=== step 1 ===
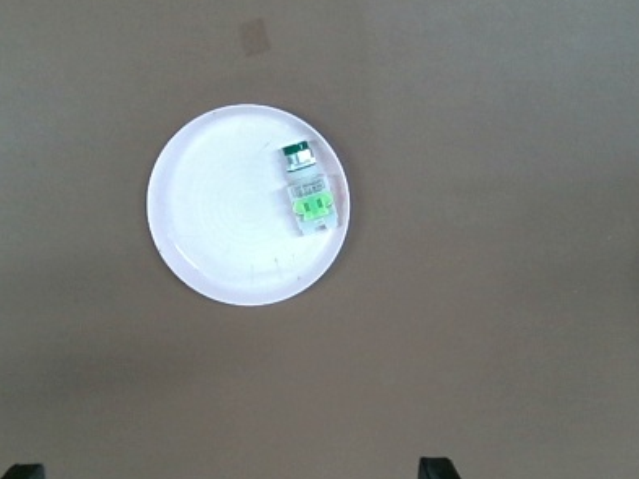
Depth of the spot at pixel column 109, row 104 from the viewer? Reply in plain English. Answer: I'd say 56.4 cm.
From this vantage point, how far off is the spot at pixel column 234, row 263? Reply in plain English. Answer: About 58.9 cm.
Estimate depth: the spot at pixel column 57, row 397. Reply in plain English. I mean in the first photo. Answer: That's 60.7 cm.
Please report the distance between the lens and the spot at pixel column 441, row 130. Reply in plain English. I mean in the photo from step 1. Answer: About 58.2 cm from the camera.
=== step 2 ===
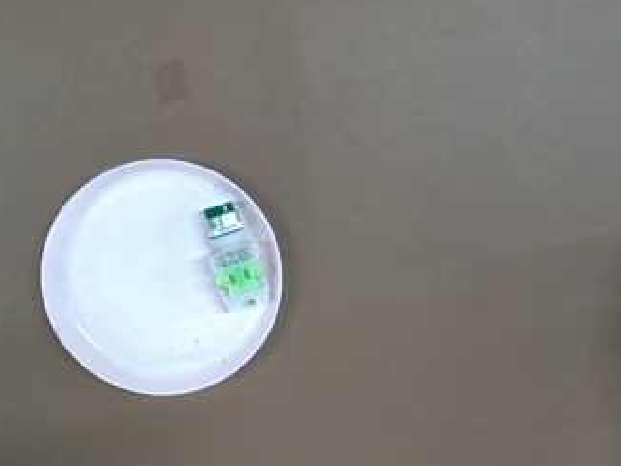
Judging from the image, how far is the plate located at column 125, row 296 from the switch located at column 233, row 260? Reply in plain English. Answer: Straight line: 9.3 cm.
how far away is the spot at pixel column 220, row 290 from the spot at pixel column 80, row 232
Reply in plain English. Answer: About 11.7 cm apart.
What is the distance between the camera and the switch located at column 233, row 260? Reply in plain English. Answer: Depth: 56.1 cm.
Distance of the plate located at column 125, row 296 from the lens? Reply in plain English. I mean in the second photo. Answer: 57.7 cm or so.
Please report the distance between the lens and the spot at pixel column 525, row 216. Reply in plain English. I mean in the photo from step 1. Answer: It's about 59.8 cm away.
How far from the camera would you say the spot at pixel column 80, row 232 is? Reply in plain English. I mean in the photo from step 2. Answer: It's about 57.0 cm away.
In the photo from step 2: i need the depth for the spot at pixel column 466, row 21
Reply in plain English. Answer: Maybe 59.6 cm.
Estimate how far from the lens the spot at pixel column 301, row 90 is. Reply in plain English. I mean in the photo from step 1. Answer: It's about 57.0 cm away.
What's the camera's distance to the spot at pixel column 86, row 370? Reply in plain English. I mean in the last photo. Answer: Its depth is about 58.2 cm.
